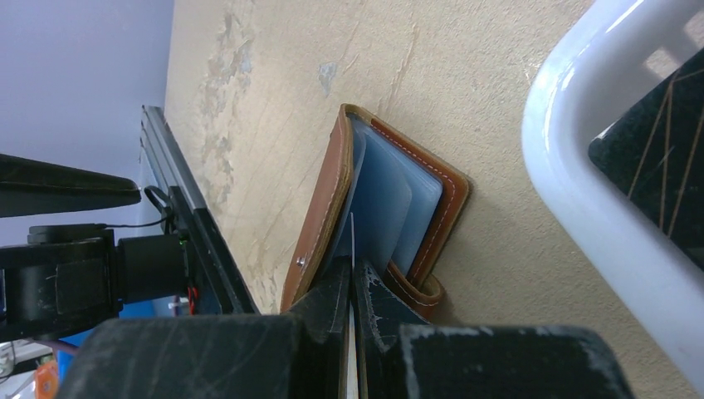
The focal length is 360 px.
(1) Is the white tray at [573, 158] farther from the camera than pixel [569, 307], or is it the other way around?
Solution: Pixel [569, 307] is more distant.
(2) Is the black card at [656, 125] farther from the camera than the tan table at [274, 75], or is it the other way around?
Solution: The tan table is more distant.
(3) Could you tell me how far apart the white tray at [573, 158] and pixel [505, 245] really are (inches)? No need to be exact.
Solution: ~2 inches
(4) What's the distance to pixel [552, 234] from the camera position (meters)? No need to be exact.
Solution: The camera is 0.11 meters from pixel [552, 234].
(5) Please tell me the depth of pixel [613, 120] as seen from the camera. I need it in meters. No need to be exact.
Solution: Maybe 0.06 meters.
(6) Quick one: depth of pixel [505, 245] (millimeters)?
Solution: It's about 118 millimeters away.
